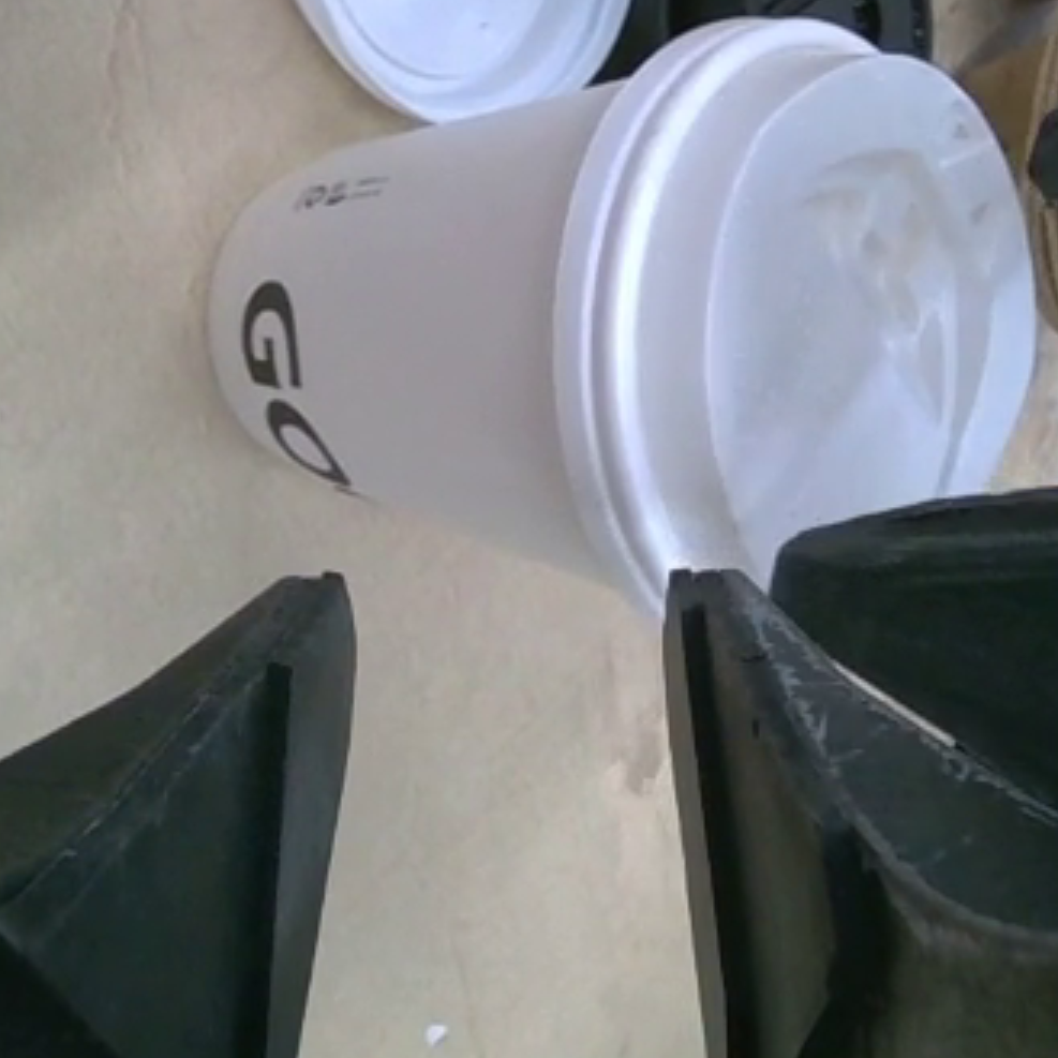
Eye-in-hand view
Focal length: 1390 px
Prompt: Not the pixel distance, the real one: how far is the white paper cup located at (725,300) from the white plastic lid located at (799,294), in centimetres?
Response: 1.4

